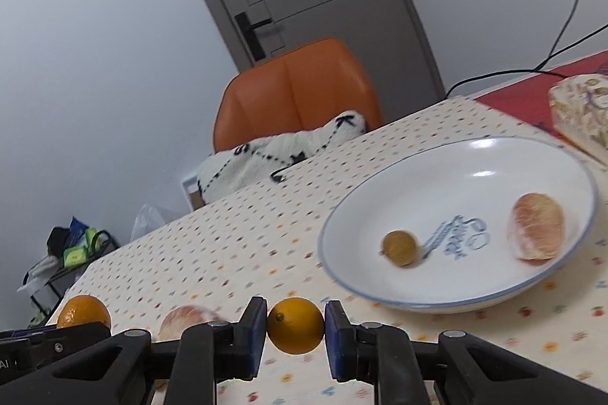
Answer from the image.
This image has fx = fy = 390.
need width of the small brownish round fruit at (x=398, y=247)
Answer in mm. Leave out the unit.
31
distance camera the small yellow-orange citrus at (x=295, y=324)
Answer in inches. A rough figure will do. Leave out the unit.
5
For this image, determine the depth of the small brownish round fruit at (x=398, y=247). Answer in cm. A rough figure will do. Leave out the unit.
27
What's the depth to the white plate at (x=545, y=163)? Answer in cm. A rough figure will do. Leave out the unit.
26
